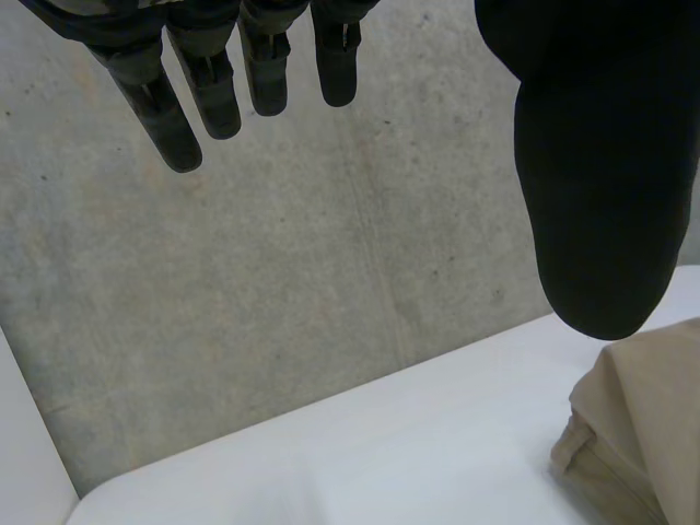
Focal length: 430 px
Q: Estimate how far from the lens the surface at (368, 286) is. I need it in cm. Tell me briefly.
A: 74.1cm or so.
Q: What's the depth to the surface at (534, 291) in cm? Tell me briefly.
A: Around 82.2cm.
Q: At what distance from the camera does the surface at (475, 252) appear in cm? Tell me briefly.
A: Approximately 78.2cm.
